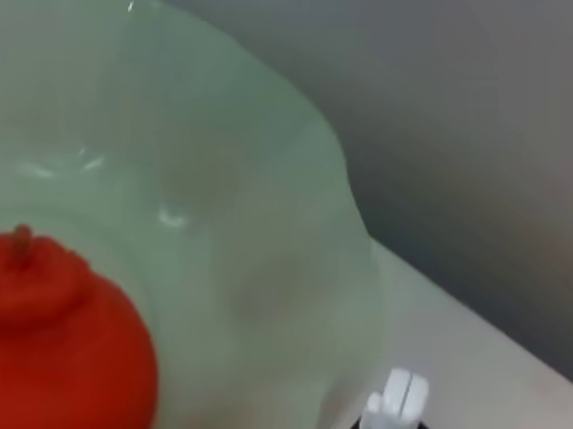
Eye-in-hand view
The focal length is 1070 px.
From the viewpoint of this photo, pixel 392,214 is 445 mm away.
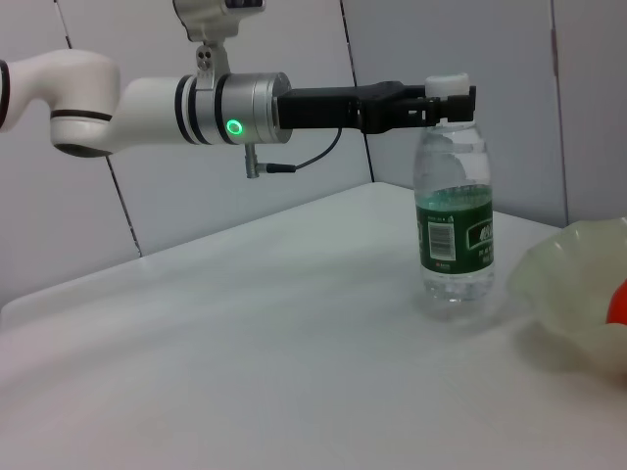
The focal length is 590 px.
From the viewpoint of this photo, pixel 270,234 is 852 mm away.
